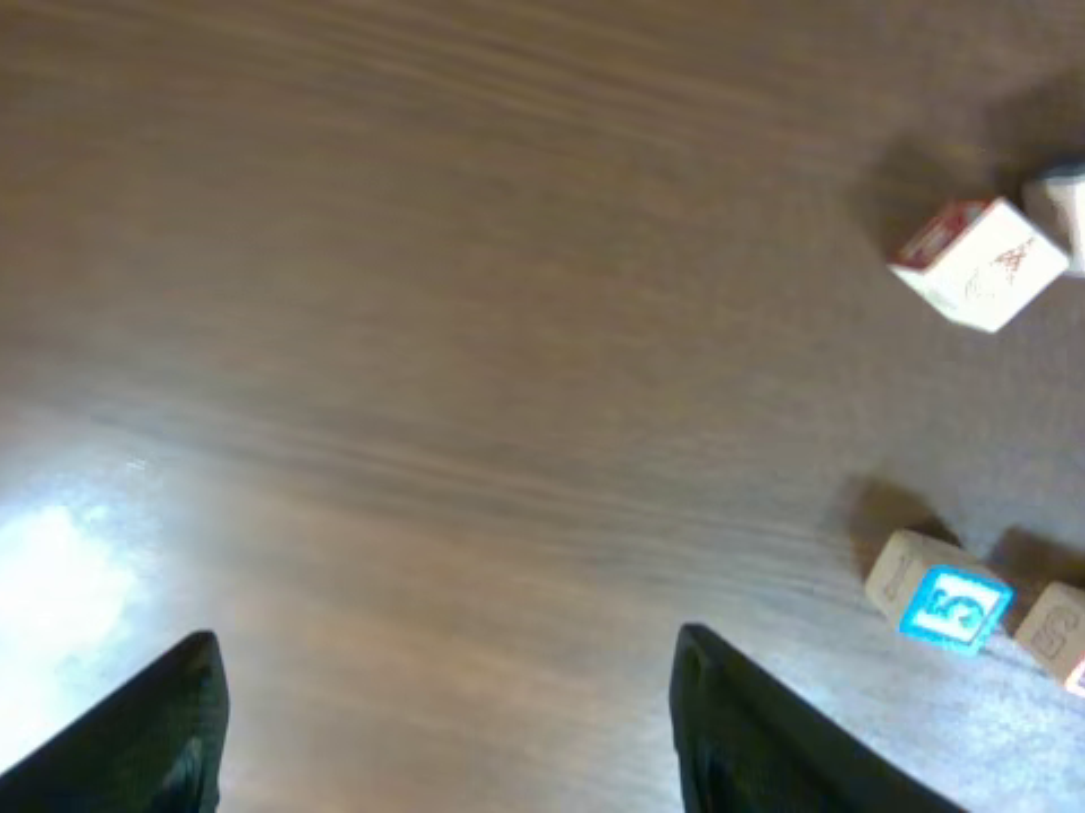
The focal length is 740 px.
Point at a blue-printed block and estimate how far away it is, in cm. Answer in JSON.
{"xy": [961, 599], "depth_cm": 26.1}
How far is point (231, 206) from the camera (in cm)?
29.0
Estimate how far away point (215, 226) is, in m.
0.293
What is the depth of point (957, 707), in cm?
30.4
